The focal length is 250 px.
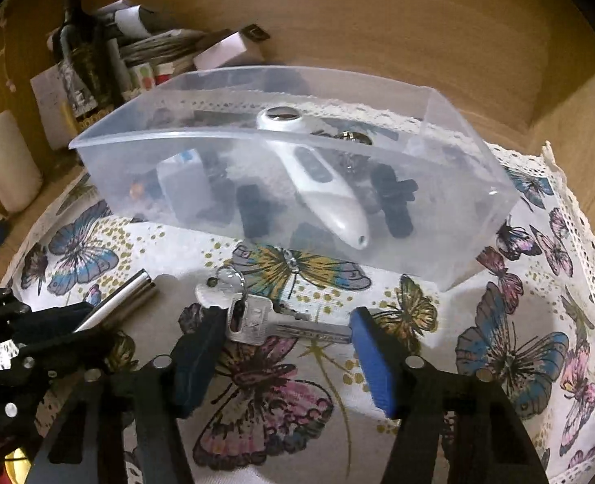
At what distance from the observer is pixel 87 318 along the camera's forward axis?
0.317 ft

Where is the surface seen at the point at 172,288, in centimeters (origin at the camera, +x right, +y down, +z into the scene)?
(-7.1, 2.6, 12.9)

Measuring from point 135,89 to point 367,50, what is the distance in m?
0.32

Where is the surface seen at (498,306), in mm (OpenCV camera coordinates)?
(131, 40, 120)

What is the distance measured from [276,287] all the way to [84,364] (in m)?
0.11

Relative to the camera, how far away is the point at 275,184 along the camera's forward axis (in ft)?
0.36

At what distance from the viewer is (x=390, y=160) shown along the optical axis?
0.280ft

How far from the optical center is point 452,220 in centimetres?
9.7

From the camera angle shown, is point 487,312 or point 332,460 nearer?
point 332,460

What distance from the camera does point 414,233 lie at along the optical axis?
111mm

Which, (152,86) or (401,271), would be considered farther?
(152,86)

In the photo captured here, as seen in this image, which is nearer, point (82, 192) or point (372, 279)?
point (372, 279)

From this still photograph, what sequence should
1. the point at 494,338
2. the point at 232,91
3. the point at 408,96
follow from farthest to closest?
the point at 232,91
the point at 408,96
the point at 494,338

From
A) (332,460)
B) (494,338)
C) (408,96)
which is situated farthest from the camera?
(408,96)

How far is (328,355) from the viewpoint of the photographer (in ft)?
0.36

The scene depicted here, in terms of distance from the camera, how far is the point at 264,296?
0.13 metres

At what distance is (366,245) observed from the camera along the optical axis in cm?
12.8

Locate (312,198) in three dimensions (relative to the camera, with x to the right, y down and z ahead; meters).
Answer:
(0.007, -0.019, 0.112)

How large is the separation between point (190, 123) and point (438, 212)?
284 millimetres

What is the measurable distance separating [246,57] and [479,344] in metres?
0.37

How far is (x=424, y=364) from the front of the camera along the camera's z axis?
7.1 cm

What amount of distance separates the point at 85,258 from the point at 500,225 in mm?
257

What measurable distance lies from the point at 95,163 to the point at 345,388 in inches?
7.79
